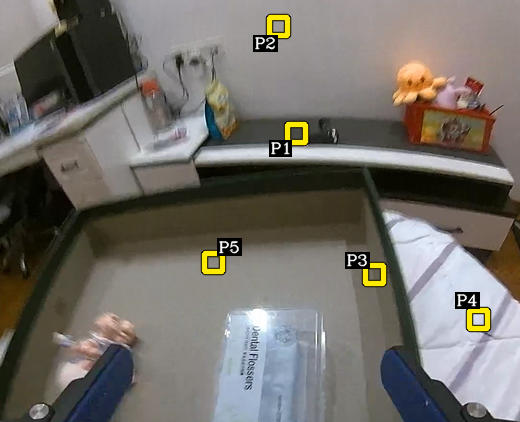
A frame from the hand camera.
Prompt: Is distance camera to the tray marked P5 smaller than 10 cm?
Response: No.

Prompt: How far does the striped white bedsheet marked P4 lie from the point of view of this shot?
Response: 16.3 cm.

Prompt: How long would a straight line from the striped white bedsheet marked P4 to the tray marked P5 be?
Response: 22.1 cm.

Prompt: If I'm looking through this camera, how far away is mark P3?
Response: 19.9 cm.

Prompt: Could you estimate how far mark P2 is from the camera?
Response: 102.3 cm.

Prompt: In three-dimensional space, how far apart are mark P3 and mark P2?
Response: 114.2 cm.

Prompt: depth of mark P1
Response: 113.2 cm.

